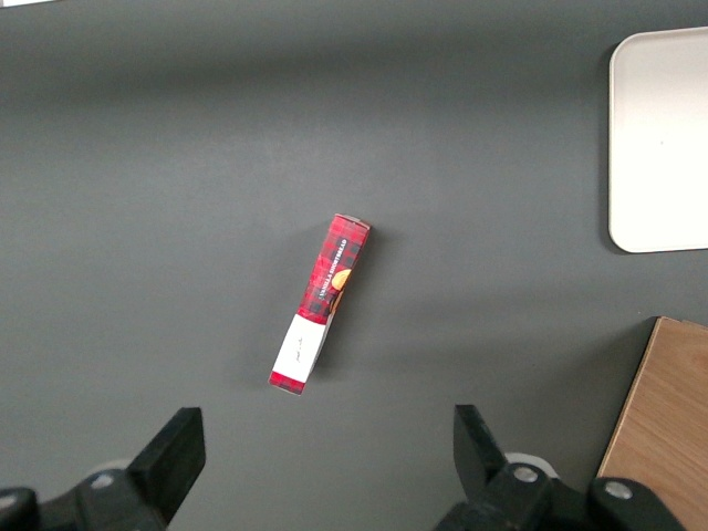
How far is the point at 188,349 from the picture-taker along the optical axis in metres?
0.578

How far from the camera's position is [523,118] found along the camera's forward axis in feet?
1.722

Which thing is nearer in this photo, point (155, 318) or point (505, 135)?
point (505, 135)

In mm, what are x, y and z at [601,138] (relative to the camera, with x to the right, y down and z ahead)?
(301, -163, 526)

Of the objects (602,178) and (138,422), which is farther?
(138,422)

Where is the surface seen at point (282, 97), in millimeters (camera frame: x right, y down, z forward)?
(-93, -216, 532)

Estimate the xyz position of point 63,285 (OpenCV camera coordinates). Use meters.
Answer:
(-0.393, 0.020, 0.570)

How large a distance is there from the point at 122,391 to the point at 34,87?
408mm

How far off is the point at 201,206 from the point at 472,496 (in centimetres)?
51.9

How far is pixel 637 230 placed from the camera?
537 millimetres

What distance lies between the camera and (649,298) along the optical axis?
0.550m

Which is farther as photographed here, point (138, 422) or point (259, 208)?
point (138, 422)

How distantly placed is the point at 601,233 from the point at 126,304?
0.625 m

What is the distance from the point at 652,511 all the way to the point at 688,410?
52.1 cm

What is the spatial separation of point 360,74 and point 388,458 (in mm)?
506

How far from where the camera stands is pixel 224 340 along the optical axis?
0.575 metres

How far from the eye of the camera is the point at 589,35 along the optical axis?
51.1cm

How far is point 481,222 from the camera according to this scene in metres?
0.542

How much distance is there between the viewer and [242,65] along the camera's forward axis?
528mm

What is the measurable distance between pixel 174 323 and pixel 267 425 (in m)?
0.187

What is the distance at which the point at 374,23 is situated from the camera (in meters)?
0.516
